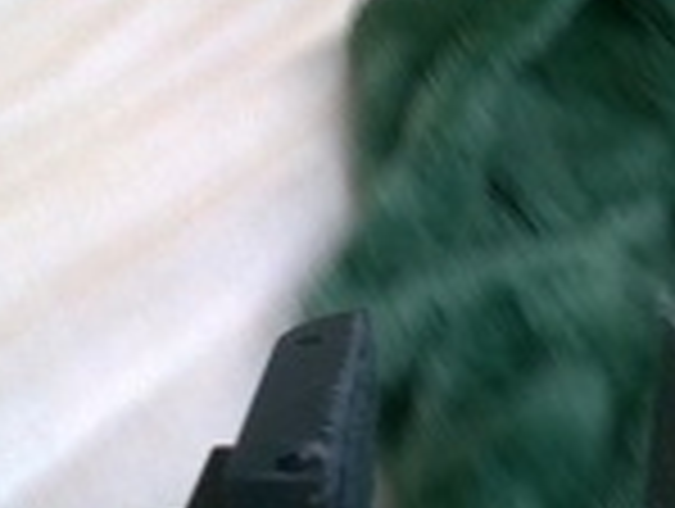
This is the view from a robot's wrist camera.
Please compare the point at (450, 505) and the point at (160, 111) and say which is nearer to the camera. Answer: the point at (450, 505)
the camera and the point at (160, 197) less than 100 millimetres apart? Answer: no
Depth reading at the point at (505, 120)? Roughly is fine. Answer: ~217 millimetres
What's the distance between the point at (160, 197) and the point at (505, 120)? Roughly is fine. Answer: ~77 millimetres
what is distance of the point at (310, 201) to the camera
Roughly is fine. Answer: ~226 millimetres
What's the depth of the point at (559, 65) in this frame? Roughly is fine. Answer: ~233 millimetres
